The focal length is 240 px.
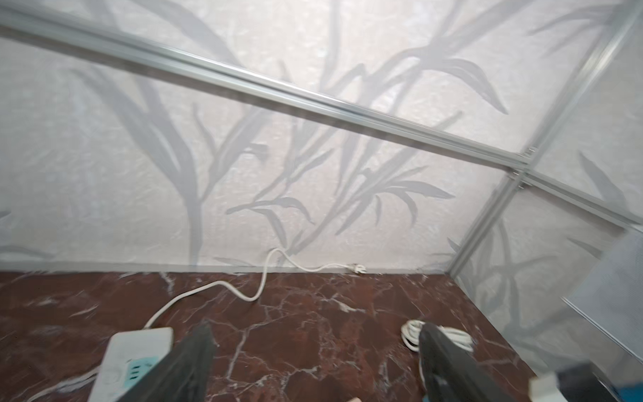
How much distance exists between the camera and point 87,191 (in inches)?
16.47

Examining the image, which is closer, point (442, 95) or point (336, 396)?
point (336, 396)

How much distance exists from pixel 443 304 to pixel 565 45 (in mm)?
646

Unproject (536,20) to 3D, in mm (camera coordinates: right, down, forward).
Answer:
(442, -346, 502)

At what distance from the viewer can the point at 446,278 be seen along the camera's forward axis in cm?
78.7

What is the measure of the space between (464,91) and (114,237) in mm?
795

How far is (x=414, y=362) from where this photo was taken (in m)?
0.498

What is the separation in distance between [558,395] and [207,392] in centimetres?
40.7

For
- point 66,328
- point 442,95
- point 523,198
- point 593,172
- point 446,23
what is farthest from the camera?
point 523,198

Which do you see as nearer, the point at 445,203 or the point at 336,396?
the point at 336,396

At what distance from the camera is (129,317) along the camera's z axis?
0.402 metres

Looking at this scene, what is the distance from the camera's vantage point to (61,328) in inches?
14.19

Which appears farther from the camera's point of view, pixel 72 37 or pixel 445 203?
pixel 445 203

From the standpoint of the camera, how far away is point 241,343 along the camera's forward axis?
423mm

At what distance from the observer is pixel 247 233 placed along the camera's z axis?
55.9 cm

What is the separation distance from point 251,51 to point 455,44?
0.394 metres

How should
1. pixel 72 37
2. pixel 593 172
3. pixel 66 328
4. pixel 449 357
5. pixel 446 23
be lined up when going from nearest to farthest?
pixel 449 357
pixel 72 37
pixel 66 328
pixel 446 23
pixel 593 172

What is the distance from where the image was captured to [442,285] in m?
0.747

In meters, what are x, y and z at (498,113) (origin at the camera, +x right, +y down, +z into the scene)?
(0.430, -0.198, 0.590)

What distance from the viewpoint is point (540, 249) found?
63.9 centimetres

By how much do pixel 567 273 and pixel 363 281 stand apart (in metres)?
0.486

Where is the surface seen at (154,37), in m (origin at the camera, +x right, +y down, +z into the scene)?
(-0.245, -0.224, 0.345)

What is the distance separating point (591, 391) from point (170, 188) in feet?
1.890
